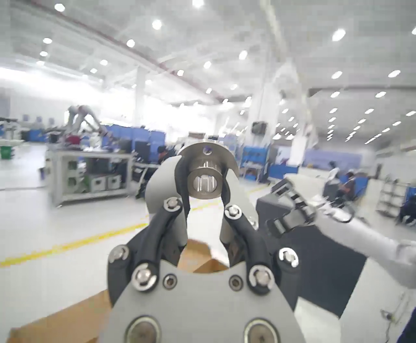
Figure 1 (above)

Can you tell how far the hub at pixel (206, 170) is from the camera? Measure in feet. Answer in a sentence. It's about 0.4 feet away.
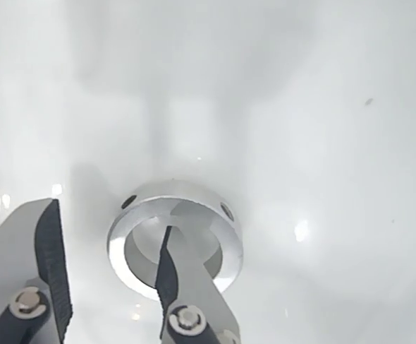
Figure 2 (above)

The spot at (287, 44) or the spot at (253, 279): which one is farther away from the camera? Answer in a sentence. It would be the spot at (253, 279).
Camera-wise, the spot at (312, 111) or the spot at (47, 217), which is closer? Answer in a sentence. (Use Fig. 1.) The closer one is the spot at (47, 217).
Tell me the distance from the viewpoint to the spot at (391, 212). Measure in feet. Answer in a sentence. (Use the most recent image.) I'd say 0.4 feet.
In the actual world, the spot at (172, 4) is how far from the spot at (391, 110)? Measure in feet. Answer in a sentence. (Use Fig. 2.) It's about 0.2 feet.
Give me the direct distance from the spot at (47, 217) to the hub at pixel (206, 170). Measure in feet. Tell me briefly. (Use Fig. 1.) Straight line: 10.0 feet.
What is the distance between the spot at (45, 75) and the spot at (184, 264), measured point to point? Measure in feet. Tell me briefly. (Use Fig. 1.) approx 28.4 feet
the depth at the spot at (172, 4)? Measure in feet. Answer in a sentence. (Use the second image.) The camera is 0.4 feet from the spot at (172, 4).
